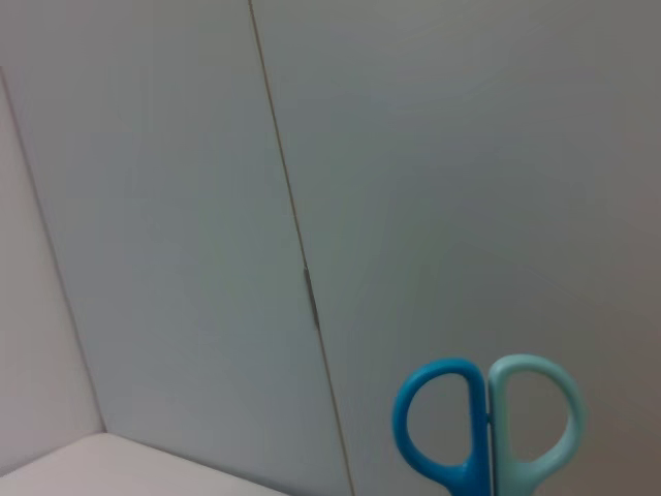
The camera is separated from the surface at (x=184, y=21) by 48.6 cm.
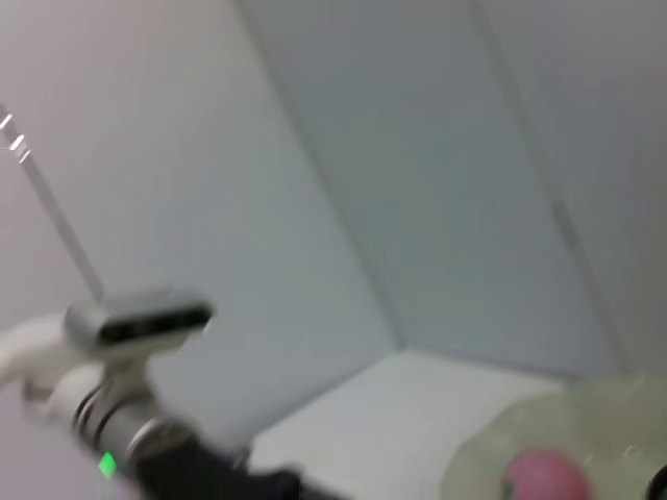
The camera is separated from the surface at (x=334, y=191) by 92.5 cm.
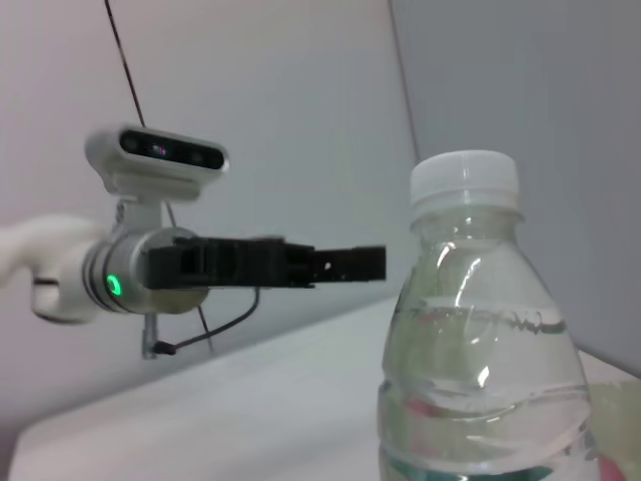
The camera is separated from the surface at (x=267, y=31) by 77.3 cm.
